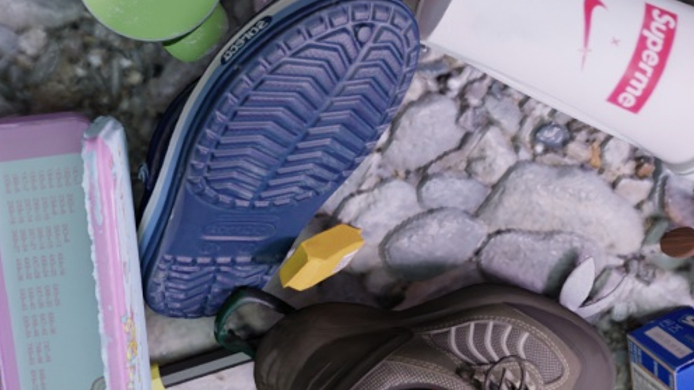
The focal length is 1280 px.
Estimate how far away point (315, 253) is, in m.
0.743
